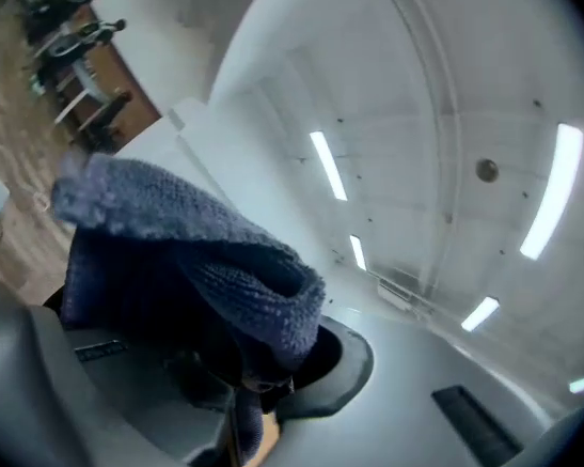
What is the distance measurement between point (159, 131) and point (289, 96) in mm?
2402

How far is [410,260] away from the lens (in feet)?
10.69

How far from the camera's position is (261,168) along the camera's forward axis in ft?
10.54

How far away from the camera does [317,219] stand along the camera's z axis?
463.6cm

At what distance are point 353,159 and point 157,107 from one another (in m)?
3.60

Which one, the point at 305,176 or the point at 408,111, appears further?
the point at 305,176

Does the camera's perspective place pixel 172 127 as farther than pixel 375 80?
Yes

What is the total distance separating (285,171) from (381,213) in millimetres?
2253

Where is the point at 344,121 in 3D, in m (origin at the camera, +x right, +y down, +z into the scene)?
(0.865, -1.735, 2.171)

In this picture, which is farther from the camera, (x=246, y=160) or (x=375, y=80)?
(x=246, y=160)

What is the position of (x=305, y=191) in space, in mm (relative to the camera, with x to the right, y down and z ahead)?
(366, -1064, 4067)

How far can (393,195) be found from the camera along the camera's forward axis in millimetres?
2566

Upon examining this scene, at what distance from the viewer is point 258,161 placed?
3.13m

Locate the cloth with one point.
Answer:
(191,267)

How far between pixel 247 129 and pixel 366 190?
2.63 metres

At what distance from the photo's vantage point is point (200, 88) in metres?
1.93

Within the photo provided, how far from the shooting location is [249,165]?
3.05 meters

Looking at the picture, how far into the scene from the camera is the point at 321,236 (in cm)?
499.2
